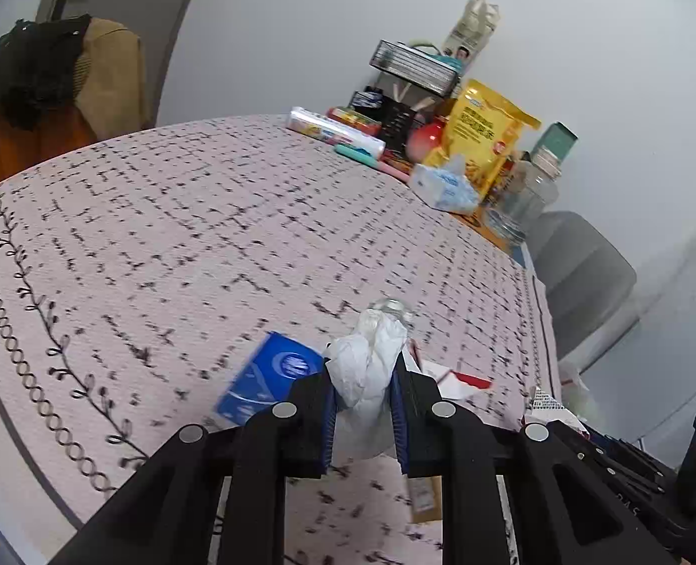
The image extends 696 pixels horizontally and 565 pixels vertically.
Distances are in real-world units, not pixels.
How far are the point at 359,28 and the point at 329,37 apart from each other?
0.120 m

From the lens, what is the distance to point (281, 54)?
983 mm

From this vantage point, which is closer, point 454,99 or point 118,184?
point 118,184

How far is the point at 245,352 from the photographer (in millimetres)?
194

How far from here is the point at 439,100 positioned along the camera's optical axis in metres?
0.758

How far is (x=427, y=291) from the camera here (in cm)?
33.8

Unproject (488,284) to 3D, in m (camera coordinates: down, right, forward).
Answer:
(0.004, 0.208, 0.423)

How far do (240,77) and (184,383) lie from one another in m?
1.413

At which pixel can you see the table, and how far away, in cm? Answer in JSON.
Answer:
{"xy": [161, 235], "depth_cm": 23.2}

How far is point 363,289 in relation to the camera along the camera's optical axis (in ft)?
0.964

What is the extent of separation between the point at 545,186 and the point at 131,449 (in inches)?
29.35

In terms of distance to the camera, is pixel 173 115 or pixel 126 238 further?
pixel 173 115

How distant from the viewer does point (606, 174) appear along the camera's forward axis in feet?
2.347

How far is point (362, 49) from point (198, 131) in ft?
2.657

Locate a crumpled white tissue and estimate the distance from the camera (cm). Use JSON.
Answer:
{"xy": [370, 373], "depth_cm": 10.1}

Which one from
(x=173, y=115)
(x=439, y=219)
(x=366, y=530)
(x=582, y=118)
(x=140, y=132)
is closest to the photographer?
(x=366, y=530)

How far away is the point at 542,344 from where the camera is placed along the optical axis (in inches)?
14.65

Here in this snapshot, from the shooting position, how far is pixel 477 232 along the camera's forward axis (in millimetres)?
573

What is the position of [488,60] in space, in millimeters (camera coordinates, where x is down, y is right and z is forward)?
(-721, 448, 729)
